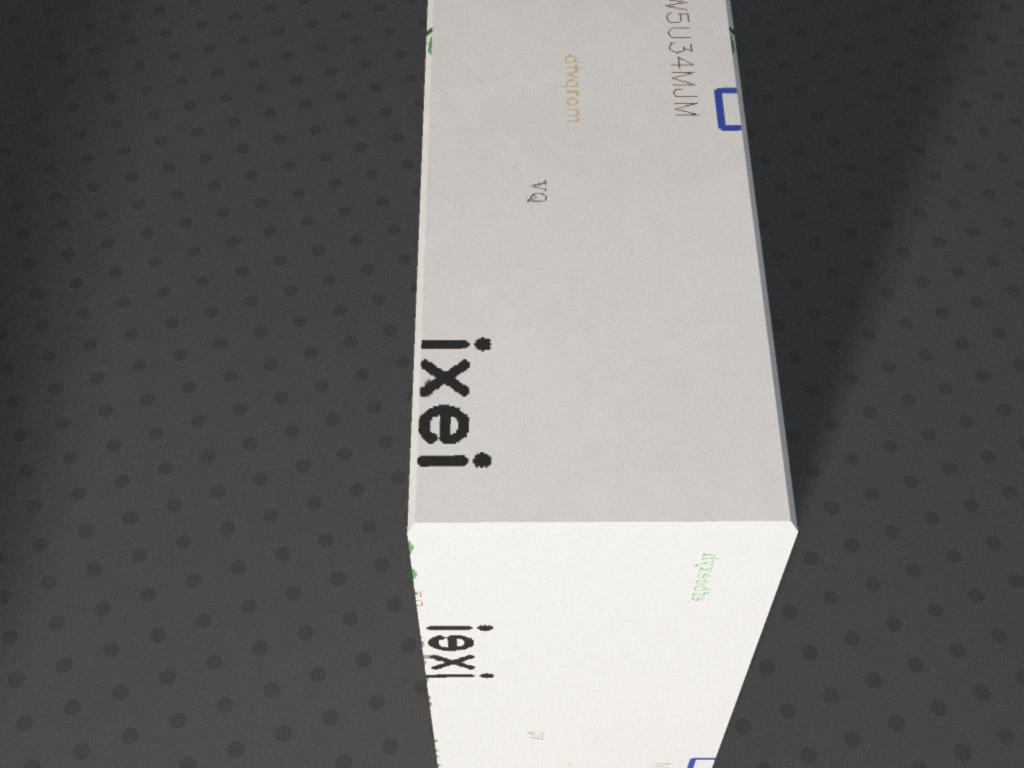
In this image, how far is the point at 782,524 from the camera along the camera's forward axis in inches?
5.92

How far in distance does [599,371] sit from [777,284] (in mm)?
226

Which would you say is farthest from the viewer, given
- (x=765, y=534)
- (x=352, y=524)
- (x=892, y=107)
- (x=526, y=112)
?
(x=892, y=107)

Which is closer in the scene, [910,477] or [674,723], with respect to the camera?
[674,723]

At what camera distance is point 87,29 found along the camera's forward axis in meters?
0.43

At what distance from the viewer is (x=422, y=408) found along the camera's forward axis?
158mm

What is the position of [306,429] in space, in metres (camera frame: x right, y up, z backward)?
(-0.051, -0.011, -0.353)

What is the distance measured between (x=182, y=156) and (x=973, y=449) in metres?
0.23

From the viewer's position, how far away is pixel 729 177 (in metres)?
0.18

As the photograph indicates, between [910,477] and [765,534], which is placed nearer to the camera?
[765,534]

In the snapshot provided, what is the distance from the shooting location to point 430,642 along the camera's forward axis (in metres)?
0.17

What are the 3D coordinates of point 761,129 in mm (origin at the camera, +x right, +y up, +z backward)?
(71, 72, -408)

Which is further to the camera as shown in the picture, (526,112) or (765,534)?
(526,112)

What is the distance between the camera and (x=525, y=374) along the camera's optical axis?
6.31 inches

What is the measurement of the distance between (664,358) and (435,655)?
0.158 ft

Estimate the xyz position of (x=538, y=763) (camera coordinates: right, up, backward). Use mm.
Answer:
(4, -56, -213)

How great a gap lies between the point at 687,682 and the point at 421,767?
0.443 ft

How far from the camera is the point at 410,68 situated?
16.56 inches

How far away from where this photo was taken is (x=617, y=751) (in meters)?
0.21

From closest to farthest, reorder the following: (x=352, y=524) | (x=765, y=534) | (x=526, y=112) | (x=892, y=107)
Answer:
(x=765, y=534), (x=526, y=112), (x=352, y=524), (x=892, y=107)

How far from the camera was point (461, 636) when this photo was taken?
17.3cm

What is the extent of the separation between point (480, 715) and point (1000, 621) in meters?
0.17

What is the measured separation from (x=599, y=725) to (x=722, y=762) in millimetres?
118
